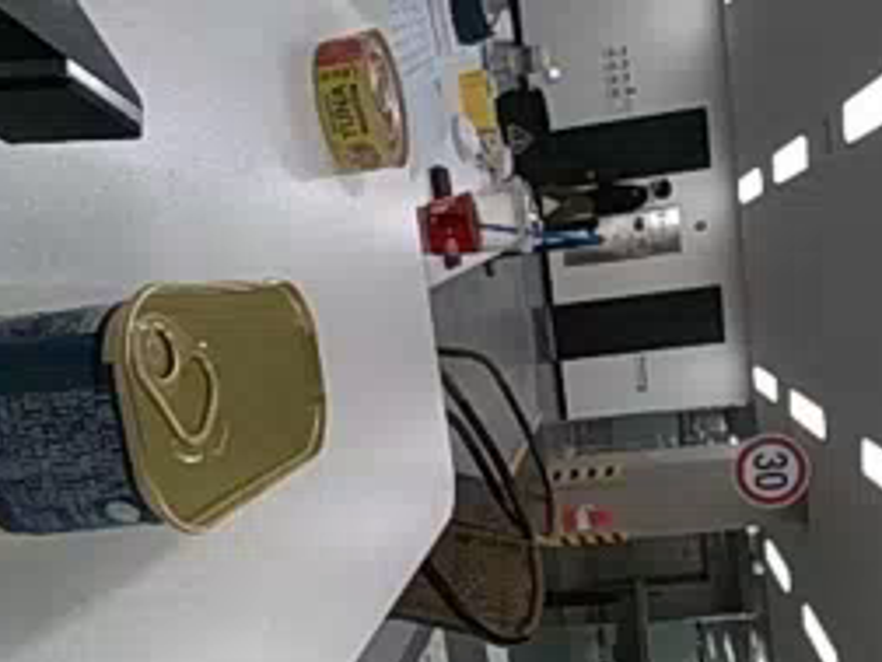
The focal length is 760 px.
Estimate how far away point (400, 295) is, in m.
0.544
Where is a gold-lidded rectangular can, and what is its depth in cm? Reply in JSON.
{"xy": [222, 411], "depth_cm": 19.3}
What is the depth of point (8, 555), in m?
0.177
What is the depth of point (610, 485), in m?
7.595
